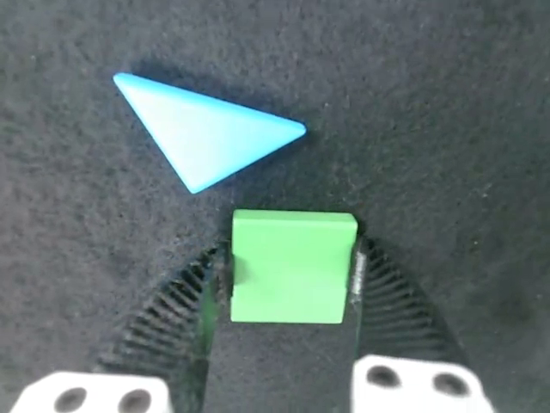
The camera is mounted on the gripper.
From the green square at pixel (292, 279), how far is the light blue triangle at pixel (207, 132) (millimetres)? 49 millimeters
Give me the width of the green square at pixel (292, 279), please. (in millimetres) 33 millimeters
